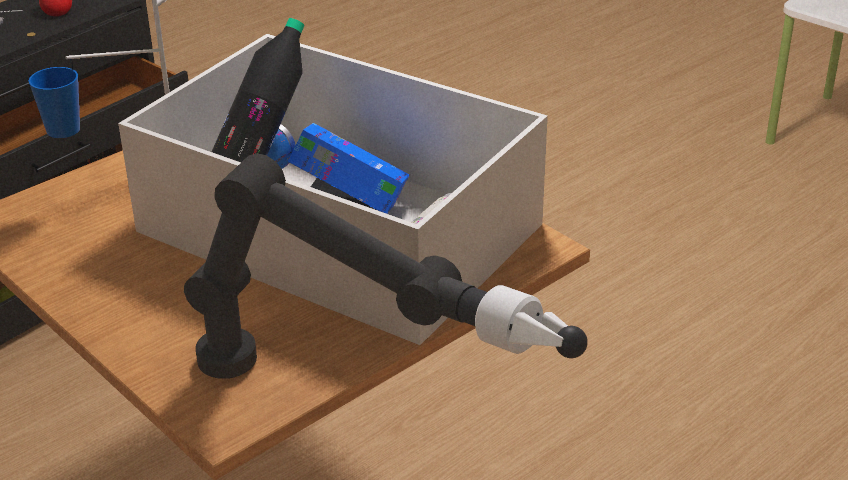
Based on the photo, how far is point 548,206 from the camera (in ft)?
12.474

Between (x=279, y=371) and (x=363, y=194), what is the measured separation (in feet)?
1.409

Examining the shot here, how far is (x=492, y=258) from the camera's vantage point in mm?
2199

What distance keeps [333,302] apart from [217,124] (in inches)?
19.29

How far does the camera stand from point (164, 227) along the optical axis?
2.281 metres

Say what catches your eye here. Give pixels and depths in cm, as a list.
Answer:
- cup [57, 100]: 223.5 cm
- box [348, 168]: 231.1 cm

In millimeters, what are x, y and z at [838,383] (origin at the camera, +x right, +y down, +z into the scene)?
(993, 344, 3152)

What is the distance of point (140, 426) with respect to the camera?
3.057 meters

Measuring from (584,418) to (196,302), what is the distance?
4.488ft

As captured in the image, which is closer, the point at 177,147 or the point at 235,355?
the point at 235,355

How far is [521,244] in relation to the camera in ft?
7.500

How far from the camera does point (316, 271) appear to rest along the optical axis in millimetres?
2114

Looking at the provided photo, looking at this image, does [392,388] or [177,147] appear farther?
[392,388]

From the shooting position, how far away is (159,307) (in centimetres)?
215.1

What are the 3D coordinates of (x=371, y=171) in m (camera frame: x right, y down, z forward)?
(-0.092, -0.120, 2.305)

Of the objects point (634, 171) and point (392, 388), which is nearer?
point (392, 388)

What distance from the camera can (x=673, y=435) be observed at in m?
3.011

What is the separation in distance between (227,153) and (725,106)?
248.5cm
